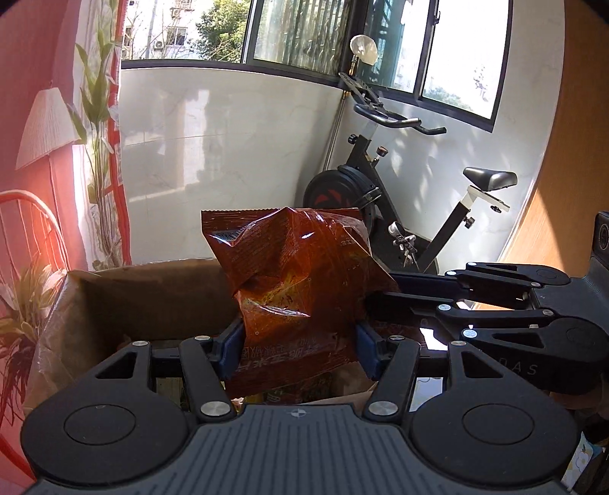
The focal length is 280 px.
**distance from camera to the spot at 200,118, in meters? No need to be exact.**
1.1

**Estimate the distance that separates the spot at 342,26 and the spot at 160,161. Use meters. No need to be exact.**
1.5

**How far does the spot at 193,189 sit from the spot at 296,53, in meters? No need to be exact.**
1.0

